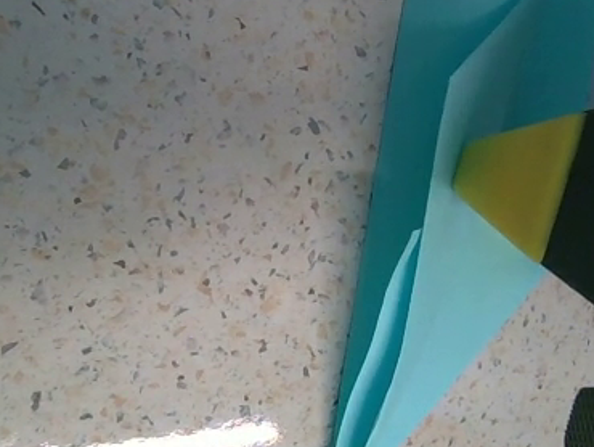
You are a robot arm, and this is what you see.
distance camera pixel (339, 193)
Measure in millimetres. Just the number.
=> 179
distance camera the paper plane located at (434, 282)
Measure in millimetres. Just the number.
=> 194
distance camera pixel (217, 118)
Measure in millimetres. Just the number.
=> 155
distance camera pixel (360, 171)
Measure in millimetres. Just the number.
=> 182
distance camera pixel (108, 409)
Measure in millimetres. Just the number.
=> 150
distance camera pixel (12, 364)
Measure in millimetres. Just the number.
=> 136
What depth does the camera see pixel (416, 145) at? Measure in millimetres. Just the number.
=> 184
